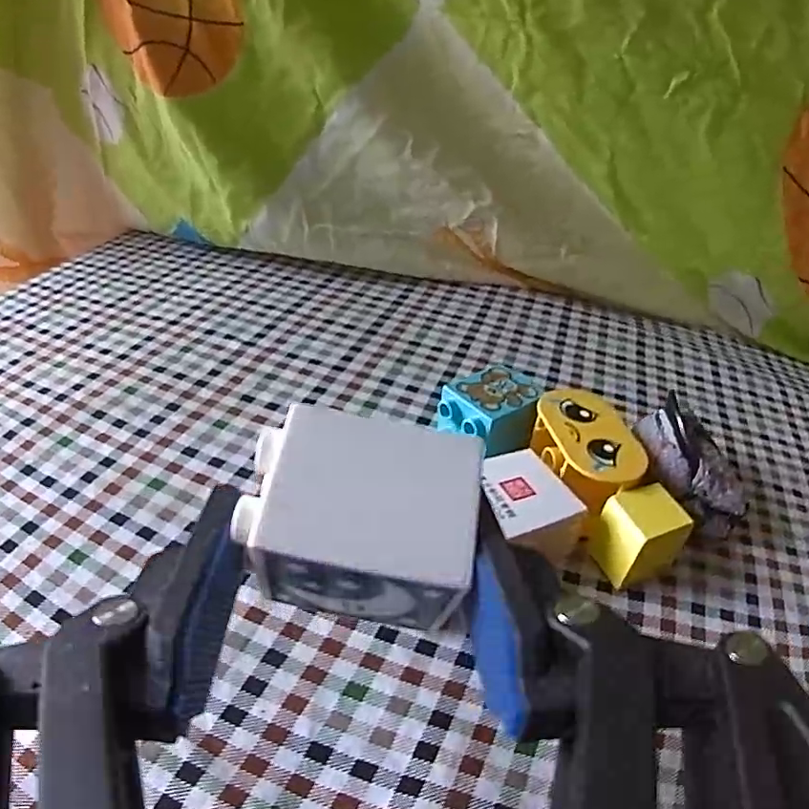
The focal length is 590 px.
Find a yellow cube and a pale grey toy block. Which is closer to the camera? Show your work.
Yellow cube: pixel (645, 531), depth ≈ 18.4 cm
Pale grey toy block: pixel (372, 502), depth ≈ 9.9 cm
Comparison: 9.9 < 18.4
Closer: pale grey toy block
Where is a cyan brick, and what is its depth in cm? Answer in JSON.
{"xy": [486, 407], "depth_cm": 24.3}
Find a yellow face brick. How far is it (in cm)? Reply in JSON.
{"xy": [592, 446], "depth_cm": 21.7}
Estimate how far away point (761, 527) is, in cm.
21.8
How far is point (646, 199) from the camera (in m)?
0.34
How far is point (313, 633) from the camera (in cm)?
17.6
